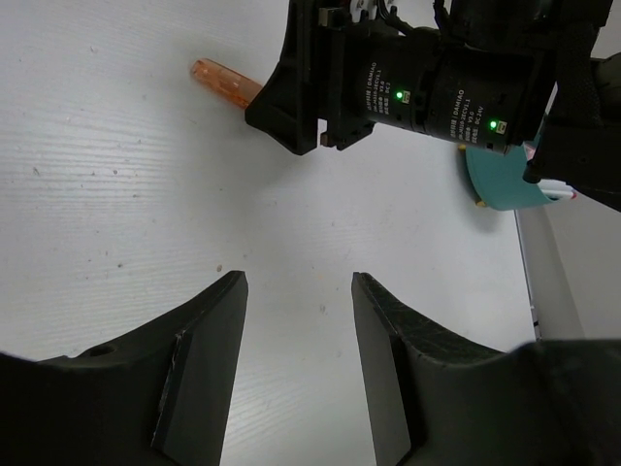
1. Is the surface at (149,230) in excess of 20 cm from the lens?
Yes
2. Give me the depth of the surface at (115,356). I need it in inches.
That's 2.7 in.
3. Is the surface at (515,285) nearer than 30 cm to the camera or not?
No
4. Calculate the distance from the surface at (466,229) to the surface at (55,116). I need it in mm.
It comes to 492 mm.
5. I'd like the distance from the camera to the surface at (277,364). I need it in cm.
It's about 31.0 cm away.
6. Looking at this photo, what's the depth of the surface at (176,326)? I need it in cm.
I'd say 9.0 cm.
